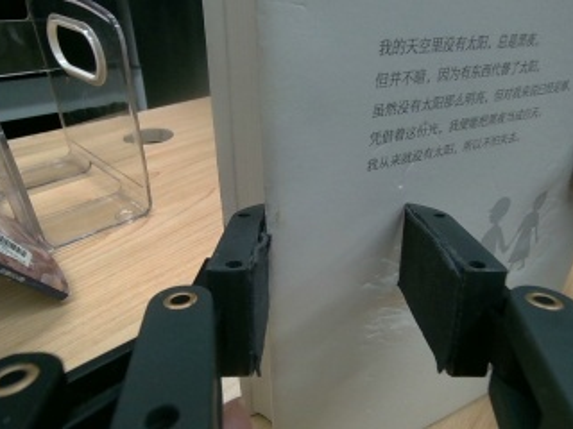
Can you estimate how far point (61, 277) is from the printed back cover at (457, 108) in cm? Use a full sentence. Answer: The distance of the printed back cover at (457, 108) from point (61, 277) is about 23 cm.
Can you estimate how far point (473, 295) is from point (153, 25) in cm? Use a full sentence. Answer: The distance of point (153, 25) from point (473, 295) is about 234 cm.
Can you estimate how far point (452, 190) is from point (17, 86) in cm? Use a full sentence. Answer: The distance of point (17, 86) from point (452, 190) is about 191 cm.
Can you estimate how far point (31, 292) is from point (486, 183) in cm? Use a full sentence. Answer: The distance of point (486, 183) from point (31, 292) is about 26 cm.
